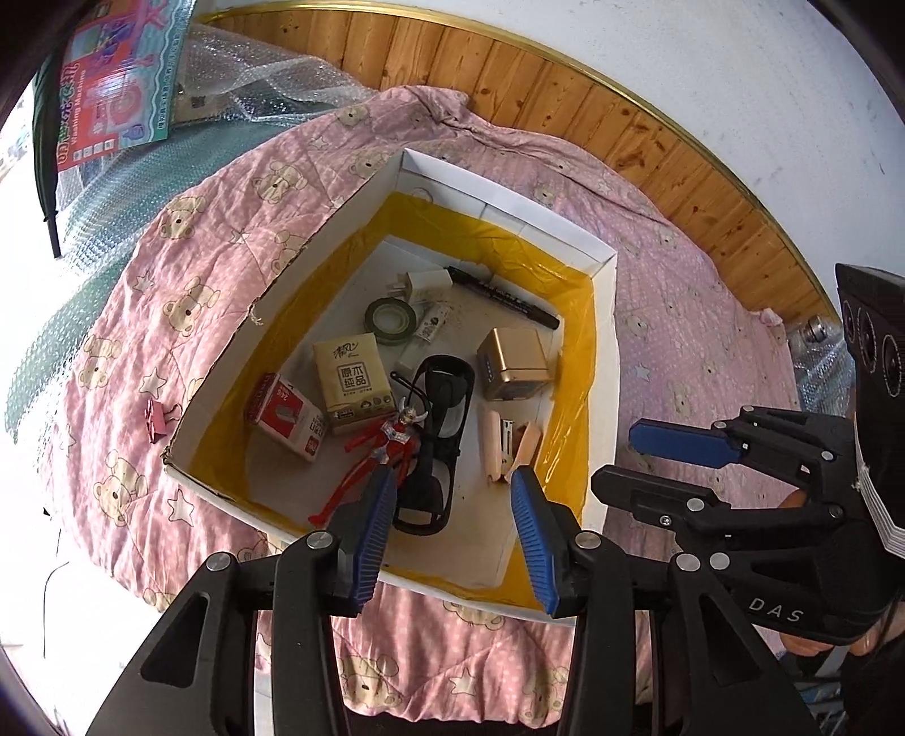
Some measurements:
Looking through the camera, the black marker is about 14.2 inches away.
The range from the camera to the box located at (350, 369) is 10.5 inches.
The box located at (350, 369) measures 2.1 inches across.
